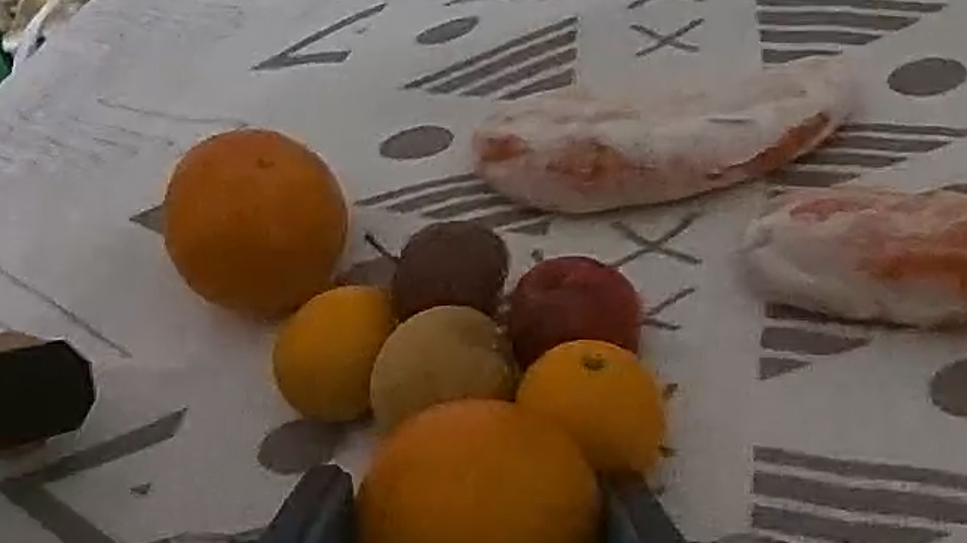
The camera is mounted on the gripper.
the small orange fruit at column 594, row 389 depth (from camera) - 16.7 cm
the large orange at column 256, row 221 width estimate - 4.0 cm
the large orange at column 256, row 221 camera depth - 22.5 cm
